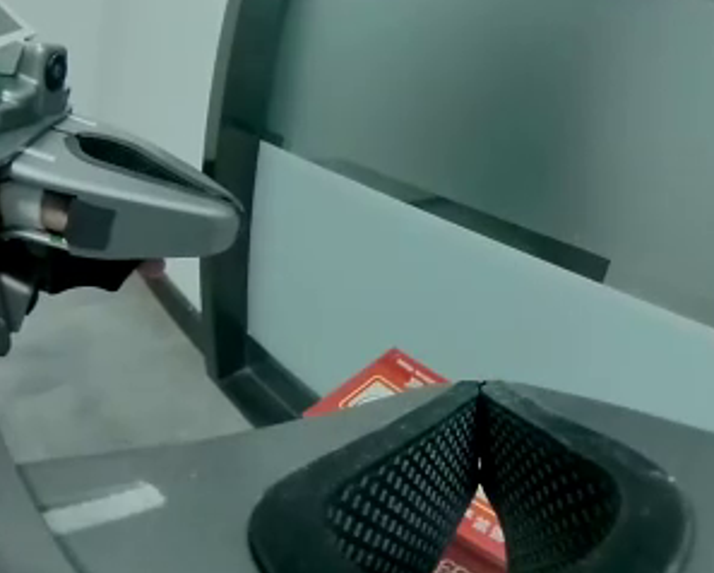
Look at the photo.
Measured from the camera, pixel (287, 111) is 33 in away.
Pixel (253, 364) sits 49 in from the camera.
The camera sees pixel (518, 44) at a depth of 17 in.
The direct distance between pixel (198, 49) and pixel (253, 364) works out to 38 in.
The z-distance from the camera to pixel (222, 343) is 46 in.
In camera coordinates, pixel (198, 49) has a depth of 38 in.
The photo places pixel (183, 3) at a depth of 39 in.
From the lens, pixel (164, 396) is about 48 in away.
